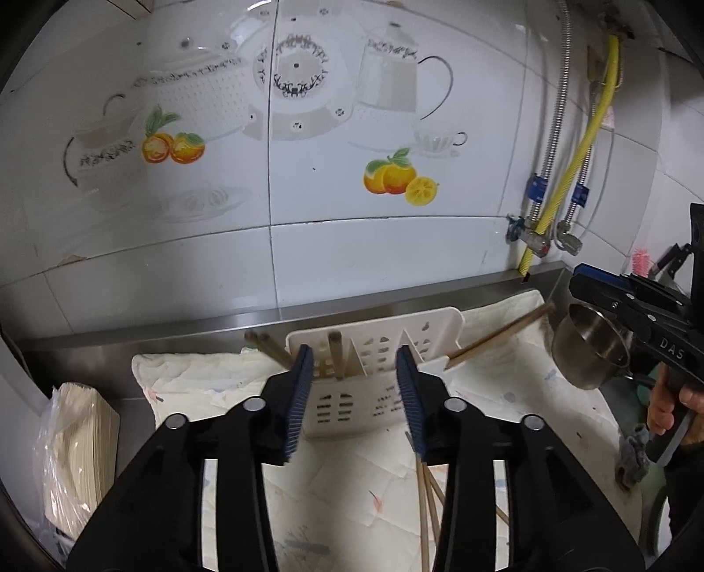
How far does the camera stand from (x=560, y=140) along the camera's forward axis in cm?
32.0

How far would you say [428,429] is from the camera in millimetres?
72

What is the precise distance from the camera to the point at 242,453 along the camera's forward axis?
56 millimetres

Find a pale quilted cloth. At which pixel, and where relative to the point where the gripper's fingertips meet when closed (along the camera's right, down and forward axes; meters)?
(194, 383), offset (-0.202, 0.090, 0.151)

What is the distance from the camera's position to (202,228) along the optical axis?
24.0 cm

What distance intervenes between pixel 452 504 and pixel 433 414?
0.112 feet

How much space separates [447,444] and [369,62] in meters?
0.293

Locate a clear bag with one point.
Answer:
(75,445)

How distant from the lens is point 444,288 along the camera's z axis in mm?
393

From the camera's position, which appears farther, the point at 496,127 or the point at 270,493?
the point at 496,127

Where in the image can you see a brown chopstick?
(335, 354)

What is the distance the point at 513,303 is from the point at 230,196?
1.669 feet

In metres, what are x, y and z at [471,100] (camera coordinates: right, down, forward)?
(0.140, -0.220, 0.249)

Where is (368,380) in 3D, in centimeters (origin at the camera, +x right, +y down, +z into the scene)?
(1.2, 8.4, 22.6)

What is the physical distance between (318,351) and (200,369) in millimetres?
147

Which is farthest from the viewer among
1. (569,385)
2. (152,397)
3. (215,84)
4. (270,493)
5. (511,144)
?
(569,385)

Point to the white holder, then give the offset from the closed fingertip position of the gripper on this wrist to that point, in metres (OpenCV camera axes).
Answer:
[374,379], offset (0.018, 0.048, 0.096)

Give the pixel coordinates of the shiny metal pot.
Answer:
(590, 348)

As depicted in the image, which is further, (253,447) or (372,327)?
(372,327)

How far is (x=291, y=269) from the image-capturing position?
0.305 meters

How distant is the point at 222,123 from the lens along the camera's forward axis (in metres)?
0.190

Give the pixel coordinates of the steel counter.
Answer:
(88, 348)

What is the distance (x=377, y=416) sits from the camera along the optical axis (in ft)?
0.931
